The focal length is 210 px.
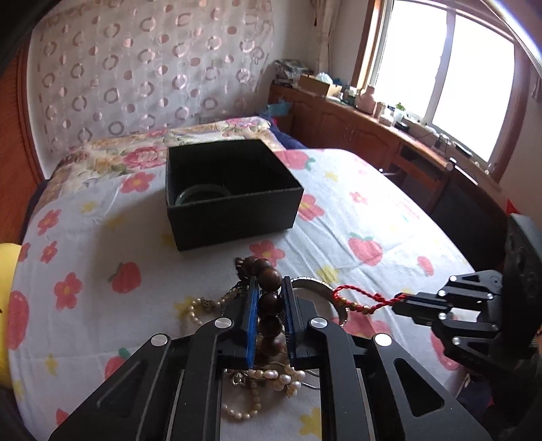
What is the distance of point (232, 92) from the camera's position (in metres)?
1.700

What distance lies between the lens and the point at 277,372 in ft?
0.377

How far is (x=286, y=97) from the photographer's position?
5.694ft

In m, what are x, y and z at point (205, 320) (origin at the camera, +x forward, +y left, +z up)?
(0.150, 0.052, -0.071)

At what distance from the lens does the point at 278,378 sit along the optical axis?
113mm

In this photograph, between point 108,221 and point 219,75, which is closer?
point 108,221

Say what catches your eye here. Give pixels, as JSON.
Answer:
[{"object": "green bangle", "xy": [200, 195]}, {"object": "wooden bead bracelet", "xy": [267, 277]}, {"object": "open black box", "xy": [230, 193]}, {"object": "red cord bracelet", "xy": [358, 299]}, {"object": "patterned curtain", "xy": [142, 68]}]

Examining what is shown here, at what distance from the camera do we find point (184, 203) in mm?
238

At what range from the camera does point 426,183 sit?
3.179 ft

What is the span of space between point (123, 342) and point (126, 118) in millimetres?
2009

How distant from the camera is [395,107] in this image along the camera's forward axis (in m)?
1.217

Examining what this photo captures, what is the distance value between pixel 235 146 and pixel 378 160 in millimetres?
1278

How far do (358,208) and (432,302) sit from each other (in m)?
0.185

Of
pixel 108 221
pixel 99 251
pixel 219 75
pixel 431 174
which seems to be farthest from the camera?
pixel 219 75

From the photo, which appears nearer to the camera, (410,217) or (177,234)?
(177,234)

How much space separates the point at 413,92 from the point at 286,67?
1.259 metres

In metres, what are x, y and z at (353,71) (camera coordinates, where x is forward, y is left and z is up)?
(1.425, -0.779, 1.501)

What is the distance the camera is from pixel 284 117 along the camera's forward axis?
171.4cm
